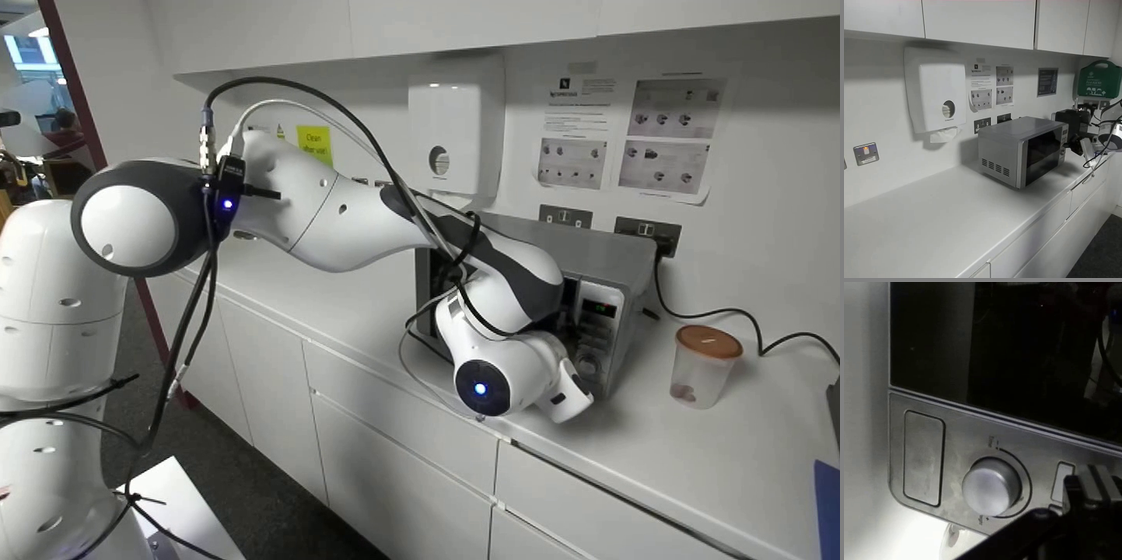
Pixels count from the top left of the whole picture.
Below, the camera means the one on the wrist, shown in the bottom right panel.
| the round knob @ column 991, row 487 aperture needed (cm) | 3.4 |
